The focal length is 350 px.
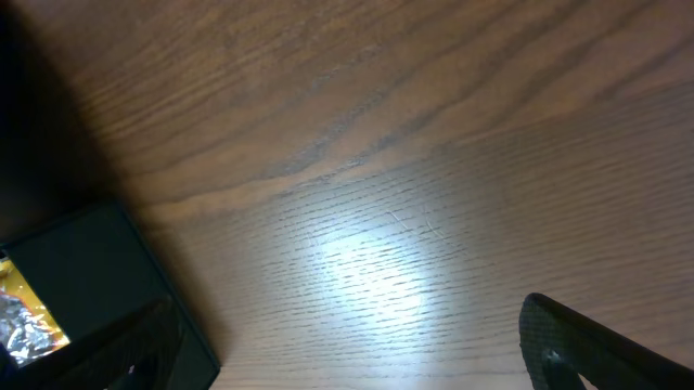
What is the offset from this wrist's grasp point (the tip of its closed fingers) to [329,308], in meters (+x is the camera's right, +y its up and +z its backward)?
(-0.011, -0.050, -0.166)

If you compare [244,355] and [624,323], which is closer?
[624,323]

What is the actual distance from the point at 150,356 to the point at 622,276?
23.4 cm

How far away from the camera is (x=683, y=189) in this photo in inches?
6.85

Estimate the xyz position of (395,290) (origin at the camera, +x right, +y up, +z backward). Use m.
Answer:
(0.035, -0.067, -0.240)

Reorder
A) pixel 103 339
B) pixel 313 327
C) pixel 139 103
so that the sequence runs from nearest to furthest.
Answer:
pixel 103 339 < pixel 139 103 < pixel 313 327

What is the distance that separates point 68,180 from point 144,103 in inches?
4.36

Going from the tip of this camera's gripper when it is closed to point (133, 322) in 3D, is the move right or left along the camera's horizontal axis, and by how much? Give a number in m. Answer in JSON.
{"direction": "left", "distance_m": 0.048}

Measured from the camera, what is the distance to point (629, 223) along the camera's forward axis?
0.186 meters

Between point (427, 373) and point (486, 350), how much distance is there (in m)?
0.048

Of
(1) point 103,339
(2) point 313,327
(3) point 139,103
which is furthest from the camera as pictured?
(2) point 313,327

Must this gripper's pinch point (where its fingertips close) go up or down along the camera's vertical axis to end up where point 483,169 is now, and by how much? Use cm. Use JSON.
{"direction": "up", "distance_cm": 4.8}

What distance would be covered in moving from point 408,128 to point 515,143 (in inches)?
2.26

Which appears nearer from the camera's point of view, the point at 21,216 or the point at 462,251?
the point at 462,251

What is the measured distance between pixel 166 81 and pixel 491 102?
0.199 meters

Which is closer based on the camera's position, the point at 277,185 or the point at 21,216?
the point at 277,185

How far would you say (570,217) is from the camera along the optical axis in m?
0.193

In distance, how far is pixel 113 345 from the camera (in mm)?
74

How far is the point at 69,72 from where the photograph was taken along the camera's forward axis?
9.61 inches

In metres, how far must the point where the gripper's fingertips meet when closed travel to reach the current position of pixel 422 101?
0.135

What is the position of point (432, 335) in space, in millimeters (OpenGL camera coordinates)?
(62, -99, -246)

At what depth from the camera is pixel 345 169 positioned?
0.712 ft

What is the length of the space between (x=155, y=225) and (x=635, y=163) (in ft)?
1.031

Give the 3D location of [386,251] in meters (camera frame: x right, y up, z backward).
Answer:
(0.028, -0.038, -0.231)

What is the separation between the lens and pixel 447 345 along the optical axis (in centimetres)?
24.5

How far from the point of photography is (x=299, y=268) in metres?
0.254

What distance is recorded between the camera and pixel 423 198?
0.211m
